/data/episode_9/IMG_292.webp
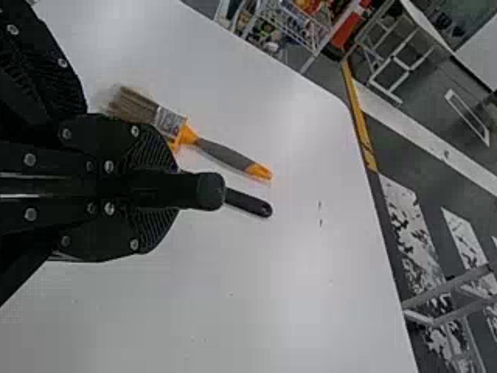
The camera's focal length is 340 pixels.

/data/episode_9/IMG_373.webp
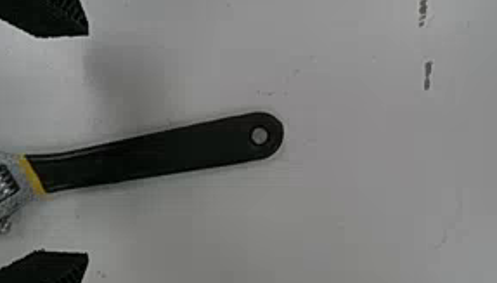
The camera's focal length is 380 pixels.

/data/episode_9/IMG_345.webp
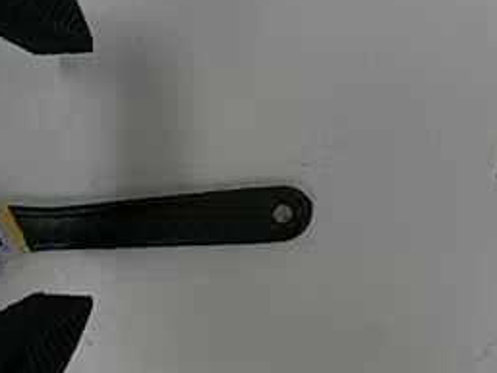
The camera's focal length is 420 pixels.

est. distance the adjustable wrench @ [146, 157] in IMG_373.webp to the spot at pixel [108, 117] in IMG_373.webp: 31 mm
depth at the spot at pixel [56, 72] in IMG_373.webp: 194 mm
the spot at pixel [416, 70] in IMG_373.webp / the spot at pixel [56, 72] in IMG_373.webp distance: 201 mm
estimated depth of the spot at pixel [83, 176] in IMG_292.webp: 162 mm
